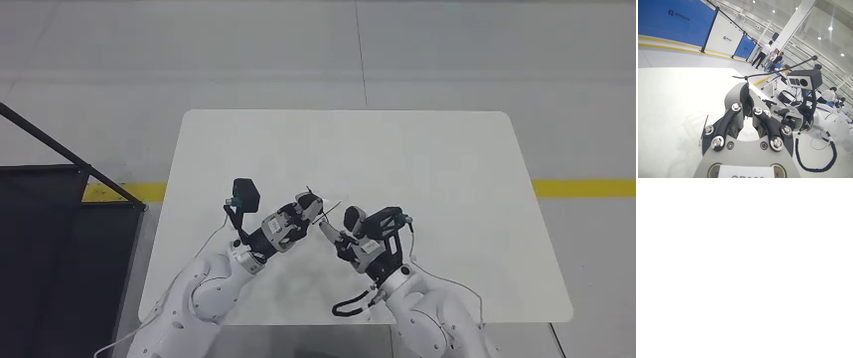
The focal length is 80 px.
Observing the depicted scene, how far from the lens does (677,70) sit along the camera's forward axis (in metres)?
0.373

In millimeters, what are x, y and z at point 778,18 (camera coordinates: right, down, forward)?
(1728, -3897, 4259)

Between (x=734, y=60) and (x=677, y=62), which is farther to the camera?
(x=734, y=60)

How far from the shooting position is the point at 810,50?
4489 millimetres

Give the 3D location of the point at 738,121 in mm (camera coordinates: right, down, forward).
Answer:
(-10, 36, 90)

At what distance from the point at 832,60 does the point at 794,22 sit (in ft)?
10.176

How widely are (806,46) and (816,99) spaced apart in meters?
6.058

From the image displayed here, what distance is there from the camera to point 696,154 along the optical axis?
0.190 metres

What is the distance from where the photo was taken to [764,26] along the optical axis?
16.090 ft

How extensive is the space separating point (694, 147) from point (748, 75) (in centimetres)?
282.3

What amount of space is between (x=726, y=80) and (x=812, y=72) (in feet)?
1.582

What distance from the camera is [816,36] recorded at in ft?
12.987

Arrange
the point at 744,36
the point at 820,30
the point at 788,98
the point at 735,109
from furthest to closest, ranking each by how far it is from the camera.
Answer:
the point at 820,30 → the point at 744,36 → the point at 788,98 → the point at 735,109

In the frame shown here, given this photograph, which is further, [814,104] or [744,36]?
[744,36]

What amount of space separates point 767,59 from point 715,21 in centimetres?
310.2

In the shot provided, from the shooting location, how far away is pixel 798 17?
9.861 feet

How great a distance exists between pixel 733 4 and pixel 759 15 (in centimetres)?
156.7

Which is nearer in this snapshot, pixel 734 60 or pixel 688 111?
pixel 688 111

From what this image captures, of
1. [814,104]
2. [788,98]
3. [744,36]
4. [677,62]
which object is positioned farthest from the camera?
[744,36]

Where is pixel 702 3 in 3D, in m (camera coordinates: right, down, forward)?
(-0.886, -1.696, 1.439)

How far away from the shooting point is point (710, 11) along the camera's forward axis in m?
1.661

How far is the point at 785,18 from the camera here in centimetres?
399.3

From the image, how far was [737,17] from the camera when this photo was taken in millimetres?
4464
